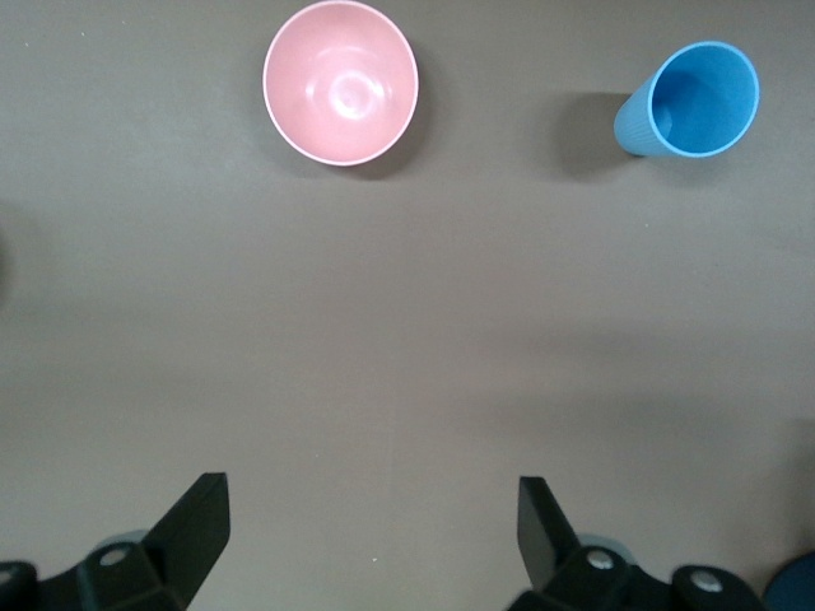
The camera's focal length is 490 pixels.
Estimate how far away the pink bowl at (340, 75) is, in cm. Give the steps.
Real span ~ 13.5 cm
Opposite edges: (264, 82), (418, 82)
Span in pixels = 418 - 264 = 154 px
Distance = focal length * real span / span in pixels = 490 * 13.5 / 154 = 43.0 cm
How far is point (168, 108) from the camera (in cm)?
48.4
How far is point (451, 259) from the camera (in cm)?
49.9
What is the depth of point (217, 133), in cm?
48.7
